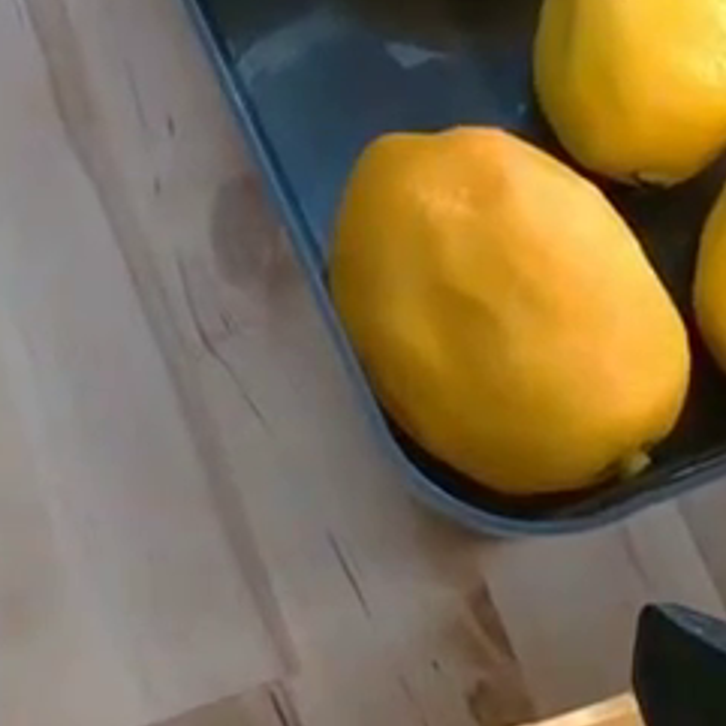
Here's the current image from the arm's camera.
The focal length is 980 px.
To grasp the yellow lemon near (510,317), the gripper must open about 51mm.
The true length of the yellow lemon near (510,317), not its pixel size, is 73mm.
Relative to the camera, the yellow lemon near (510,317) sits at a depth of 167mm.
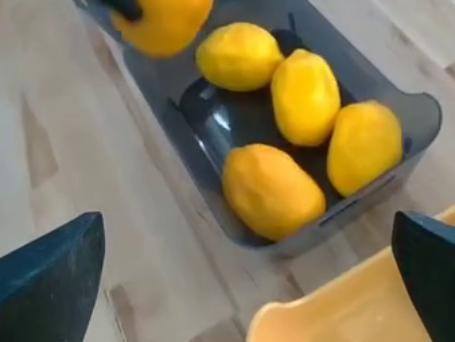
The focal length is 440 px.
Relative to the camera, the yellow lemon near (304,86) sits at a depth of 302mm.
